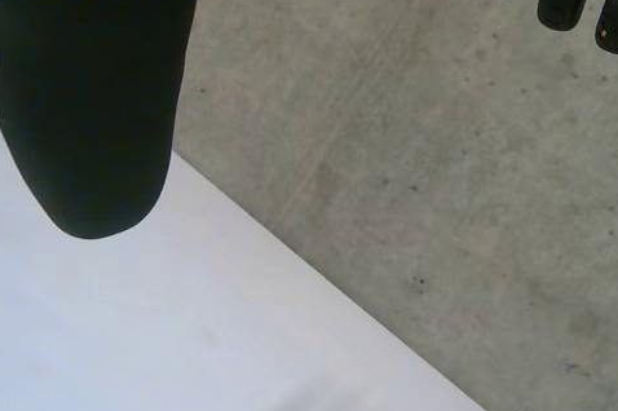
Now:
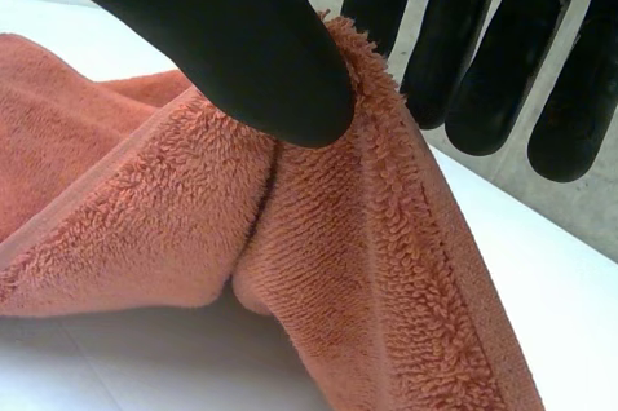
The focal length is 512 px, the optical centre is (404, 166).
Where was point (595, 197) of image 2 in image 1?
[365, 255]
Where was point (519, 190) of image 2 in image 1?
[297, 241]
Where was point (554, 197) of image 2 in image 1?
[328, 251]
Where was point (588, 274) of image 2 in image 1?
[343, 330]
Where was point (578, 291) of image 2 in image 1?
[326, 346]
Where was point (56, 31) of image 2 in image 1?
out of view
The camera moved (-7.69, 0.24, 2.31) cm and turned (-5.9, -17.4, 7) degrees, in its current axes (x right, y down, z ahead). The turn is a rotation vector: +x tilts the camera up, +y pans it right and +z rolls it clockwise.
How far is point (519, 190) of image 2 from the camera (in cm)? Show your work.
Match in image 1: (297, 241)
Lens distortion: small
With the camera's turn undone = (297, 241) rotated by (5.9, 17.4, -7) degrees = (461, 190)
Disparity in x = 461 - 519 = -58 px
Pixels from centre = 461 - 404 = 57 px
Depth = (focal length * move right - pixels from centre * move ahead) / disparity = (512 * (-7.69) - 57 * 2.31) / (-58) = (-3937.28 - 131.67) / (-58) = -4068.95 / (-58) = 70.2 cm
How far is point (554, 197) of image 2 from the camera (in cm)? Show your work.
Match in image 1: (328, 251)
Lens distortion: small
With the camera's turn undone = (328, 251) rotated by (5.9, 17.4, -7) degrees = (492, 197)
Disparity in x = 492 - 554 = -62 px
Pixels from centre = 492 - 404 = 88 px
Depth = (focal length * move right - pixels from centre * move ahead) / disparity = (512 * (-7.69) - 88 * 2.31) / (-62) = (-3937.28 - 203.28) / (-62) = -4140.56 / (-62) = 66.8 cm
